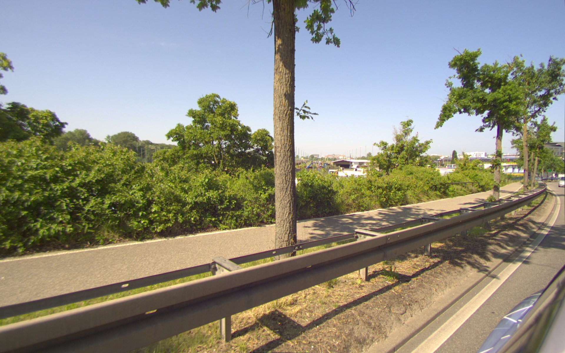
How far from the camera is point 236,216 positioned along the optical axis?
6.70m

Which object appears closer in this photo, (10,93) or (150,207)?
(150,207)

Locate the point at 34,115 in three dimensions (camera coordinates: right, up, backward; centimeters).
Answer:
(-566, 130, -677)

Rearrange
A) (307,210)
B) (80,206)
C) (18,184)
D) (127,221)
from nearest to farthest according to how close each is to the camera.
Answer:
(18,184), (80,206), (127,221), (307,210)

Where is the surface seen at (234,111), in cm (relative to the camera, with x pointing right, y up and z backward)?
(-225, 298, -1478)

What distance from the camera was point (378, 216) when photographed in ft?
29.7

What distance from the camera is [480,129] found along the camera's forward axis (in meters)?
11.9

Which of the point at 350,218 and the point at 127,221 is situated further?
the point at 350,218

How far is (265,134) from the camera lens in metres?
14.9

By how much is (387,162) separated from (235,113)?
38.2 feet

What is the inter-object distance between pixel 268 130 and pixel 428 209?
8209 millimetres

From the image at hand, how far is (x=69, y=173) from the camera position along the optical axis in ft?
16.4

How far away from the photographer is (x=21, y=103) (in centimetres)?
705

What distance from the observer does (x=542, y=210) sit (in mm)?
11290

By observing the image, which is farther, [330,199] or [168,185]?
[330,199]

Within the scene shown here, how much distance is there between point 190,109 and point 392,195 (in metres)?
9.24

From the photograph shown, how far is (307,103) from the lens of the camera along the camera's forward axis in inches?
135

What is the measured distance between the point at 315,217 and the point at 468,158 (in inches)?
1463

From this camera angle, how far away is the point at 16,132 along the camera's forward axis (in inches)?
242

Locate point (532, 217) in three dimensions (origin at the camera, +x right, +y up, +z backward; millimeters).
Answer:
(8049, -1364, -9257)

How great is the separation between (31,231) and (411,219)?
8.79 meters

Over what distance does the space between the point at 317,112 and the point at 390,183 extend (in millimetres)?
9666

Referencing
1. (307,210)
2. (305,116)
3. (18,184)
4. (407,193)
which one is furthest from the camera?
(407,193)
